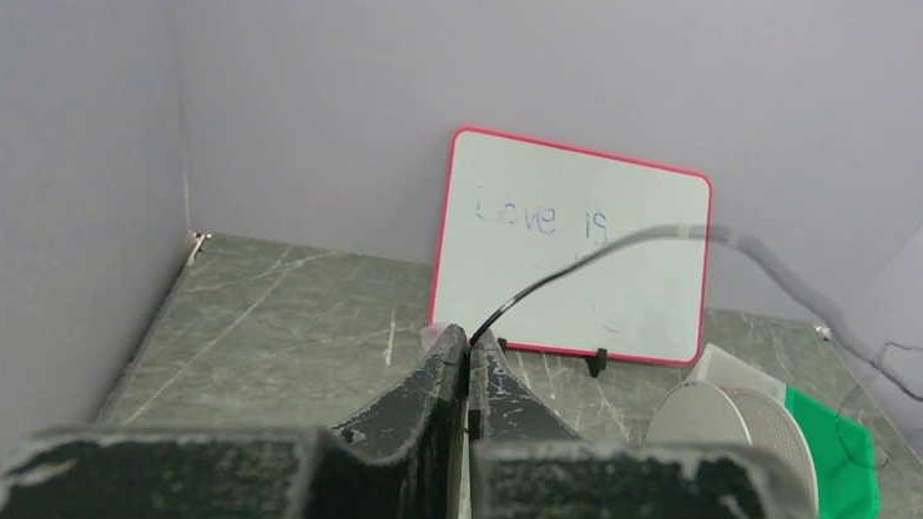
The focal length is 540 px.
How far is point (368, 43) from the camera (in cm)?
68.0
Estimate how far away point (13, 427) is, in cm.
42.7
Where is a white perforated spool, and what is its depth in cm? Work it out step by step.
Location: (772, 424)
Edges: (734, 389), (816, 475)
Apparent size = √((816 − 734)² + (475 − 389)²) = 119 px
Physical size ≈ 12.4 cm
Depth = focal length × physical size / apparent size = 540 × 12.4 / 119 = 56.3 cm
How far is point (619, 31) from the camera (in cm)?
70.0
